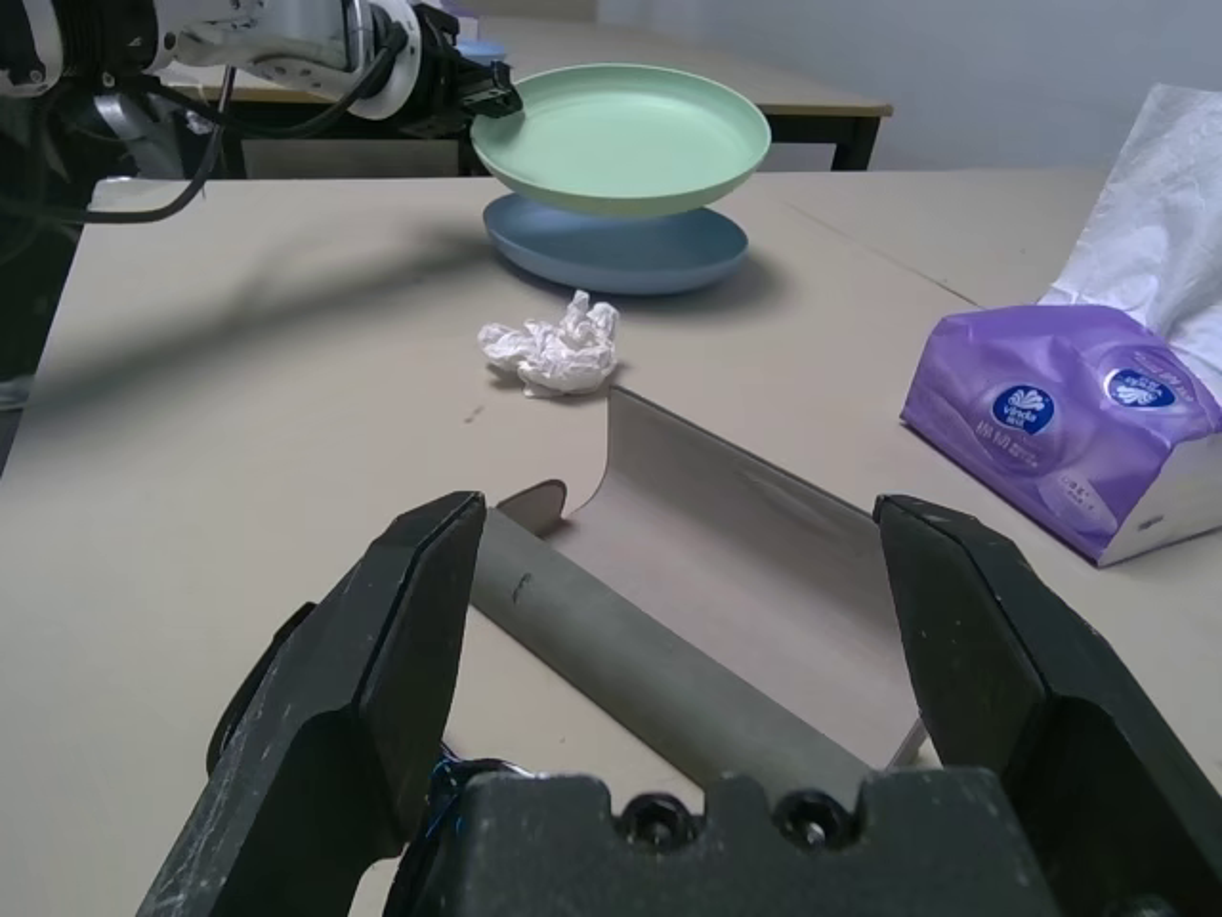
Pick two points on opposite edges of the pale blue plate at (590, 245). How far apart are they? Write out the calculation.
Physical size ≈ 17.1 cm
Edges: (489, 236), (744, 259)
Size in pixels = √((744 - 489)² + (259 - 236)²) = 256 px
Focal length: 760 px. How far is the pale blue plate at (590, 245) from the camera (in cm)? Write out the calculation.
Distance from the camera = focal length · physical size / size in pixels = 760 · 17.1 / 256 = 50.8 cm
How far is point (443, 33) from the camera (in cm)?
47.5
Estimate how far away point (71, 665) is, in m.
0.219
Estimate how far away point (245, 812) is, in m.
0.066
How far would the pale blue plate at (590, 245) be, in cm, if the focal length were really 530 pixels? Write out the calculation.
Distance from the camera = focal length · physical size / size in pixels = 530 · 17.1 / 256 = 35.4 cm
